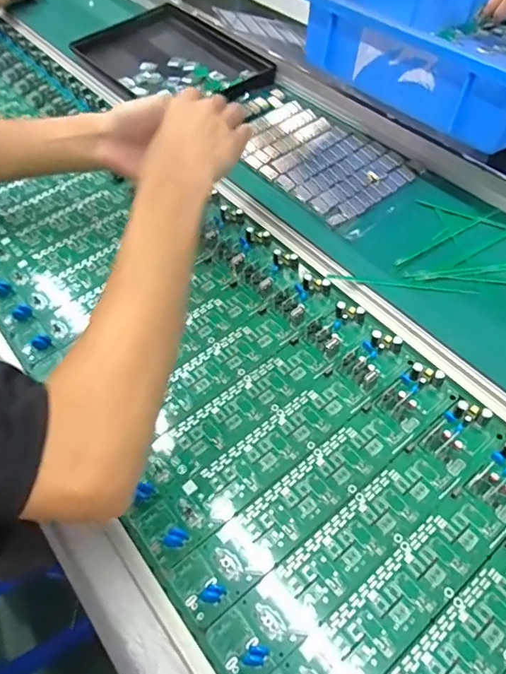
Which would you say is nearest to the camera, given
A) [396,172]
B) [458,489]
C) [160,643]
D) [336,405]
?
[160,643]

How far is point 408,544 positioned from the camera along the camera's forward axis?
0.369 metres

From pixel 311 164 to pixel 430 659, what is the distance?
1.681ft

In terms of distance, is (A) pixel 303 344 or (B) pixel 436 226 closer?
(A) pixel 303 344

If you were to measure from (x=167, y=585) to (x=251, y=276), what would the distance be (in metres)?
0.292

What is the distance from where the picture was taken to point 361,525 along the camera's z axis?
1.246 feet

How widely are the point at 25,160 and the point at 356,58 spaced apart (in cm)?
36.7

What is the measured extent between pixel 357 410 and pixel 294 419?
56 millimetres

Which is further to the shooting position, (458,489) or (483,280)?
(483,280)

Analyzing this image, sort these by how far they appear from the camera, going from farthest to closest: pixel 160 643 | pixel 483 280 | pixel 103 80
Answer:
pixel 103 80 → pixel 483 280 → pixel 160 643

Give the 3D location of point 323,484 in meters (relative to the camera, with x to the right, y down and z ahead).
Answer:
(0.057, 0.118, 0.401)

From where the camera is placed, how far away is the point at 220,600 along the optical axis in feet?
1.176

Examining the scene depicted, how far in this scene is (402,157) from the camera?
607 mm

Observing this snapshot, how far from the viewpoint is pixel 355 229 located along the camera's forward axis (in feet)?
1.802

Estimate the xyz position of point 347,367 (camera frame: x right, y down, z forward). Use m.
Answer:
(0.087, 0.027, 0.456)

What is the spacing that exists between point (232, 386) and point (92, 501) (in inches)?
7.49

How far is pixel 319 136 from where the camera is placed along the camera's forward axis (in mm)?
645

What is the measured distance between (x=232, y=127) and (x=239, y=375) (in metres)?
0.230

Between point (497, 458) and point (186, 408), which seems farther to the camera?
point (186, 408)

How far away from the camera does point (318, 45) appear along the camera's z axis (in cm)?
55.4

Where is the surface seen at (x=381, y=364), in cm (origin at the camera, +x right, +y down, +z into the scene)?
(11.9, 2.5, 45.6)

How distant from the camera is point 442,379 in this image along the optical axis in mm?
436

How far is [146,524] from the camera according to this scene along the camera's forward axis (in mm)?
396
